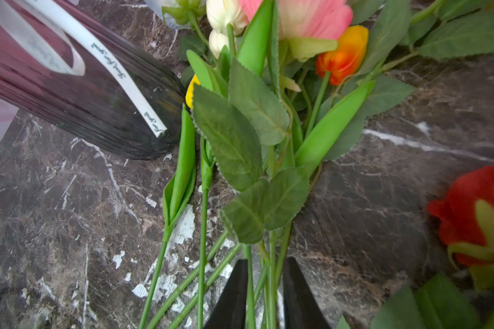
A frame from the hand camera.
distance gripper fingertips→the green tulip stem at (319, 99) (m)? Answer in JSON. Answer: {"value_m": 0.121}
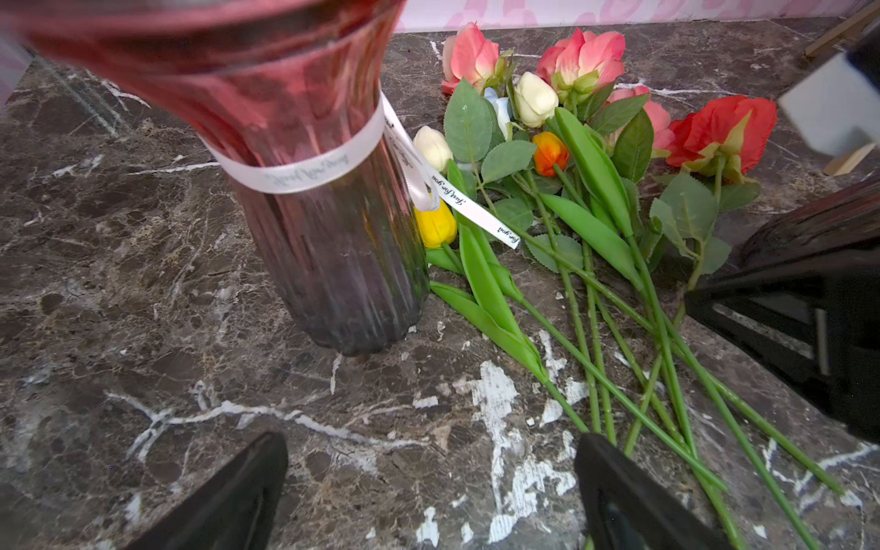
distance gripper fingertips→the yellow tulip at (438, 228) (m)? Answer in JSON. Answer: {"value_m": 0.174}
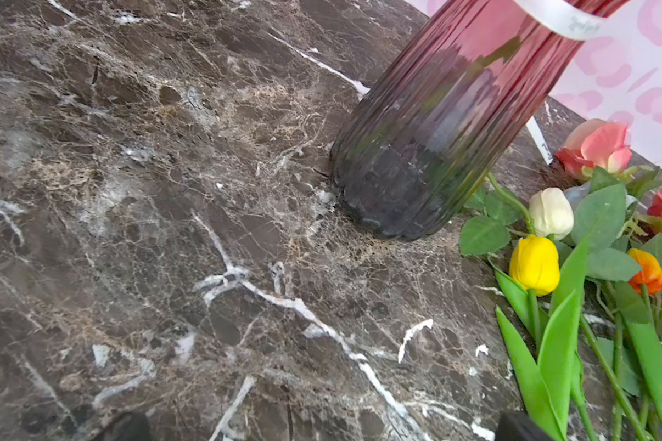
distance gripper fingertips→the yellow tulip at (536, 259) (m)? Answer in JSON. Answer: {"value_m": 0.254}
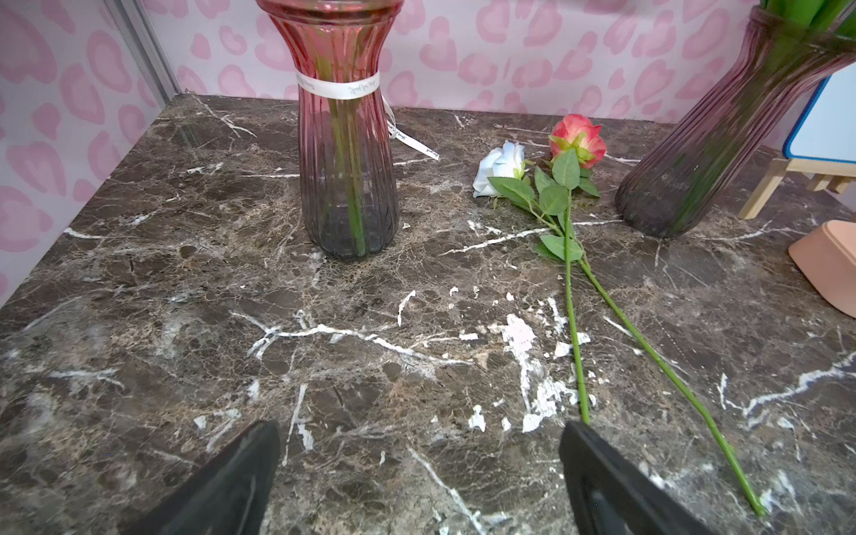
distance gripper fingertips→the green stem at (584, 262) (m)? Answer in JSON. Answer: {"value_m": 0.337}
